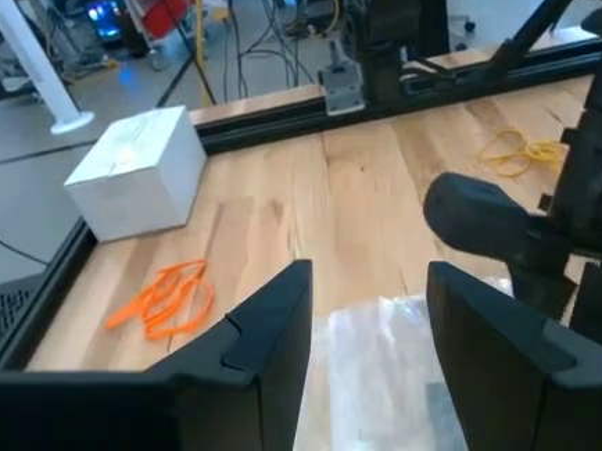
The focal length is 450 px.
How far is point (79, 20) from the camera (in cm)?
411.3
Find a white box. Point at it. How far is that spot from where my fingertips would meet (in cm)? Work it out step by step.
Where the fingertips would meet: pixel (375, 284), depth ≈ 11.0 cm
White box: pixel (131, 185), depth ≈ 45.9 cm
Ahead = object depth − fingertip depth = 45.9 − 11.0 = 34.9 cm
Right of the fingertips ≈ -21.8 cm
Down from the fingertips ≈ -4.0 cm
Total distance = √(ahead² + right² + down²) = √(34.9² + (-21.8)² + (-4.0)²) = 41.3 cm
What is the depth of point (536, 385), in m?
0.061
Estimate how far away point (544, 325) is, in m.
0.072
